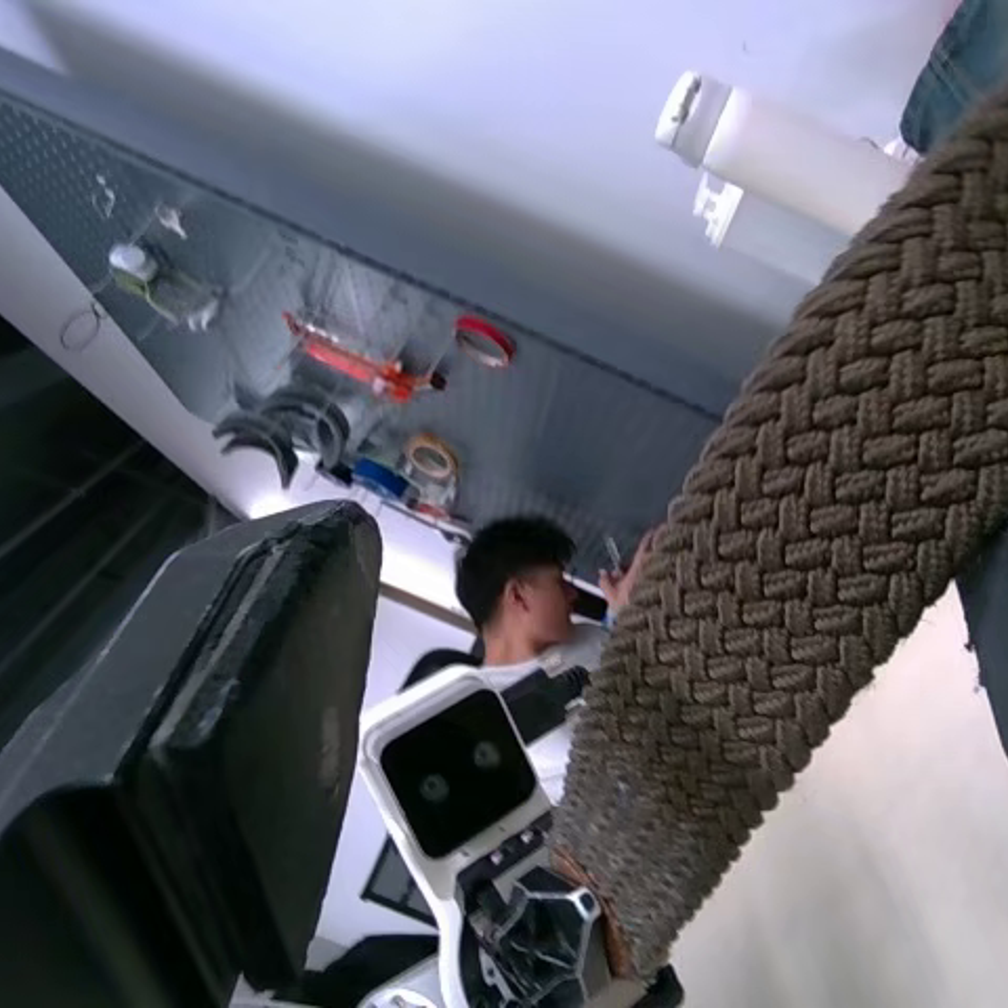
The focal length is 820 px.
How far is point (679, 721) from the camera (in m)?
0.095
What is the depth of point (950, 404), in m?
0.078
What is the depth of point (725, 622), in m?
0.089
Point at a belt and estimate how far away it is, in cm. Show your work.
Position in the image: (870, 463)
Edges: (776, 345), (1001, 524)
Size in the image = sqrt((1001 - 776)**2 + (524 - 345)**2) = 288 px
Real size ~ 2.9 cm
Distance = focal length * real size / size in the image = 820 * 2.9 / 288 = 8.3 cm
